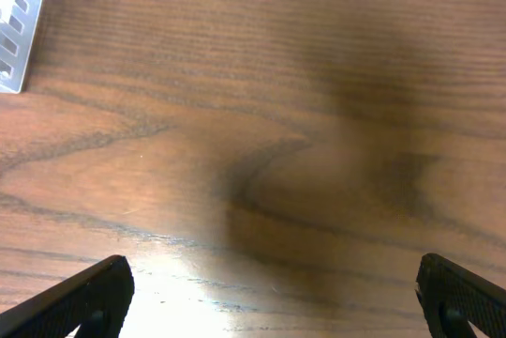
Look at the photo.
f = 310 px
Distance from the claw tips to the white basket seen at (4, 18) is estimated at 193 mm.
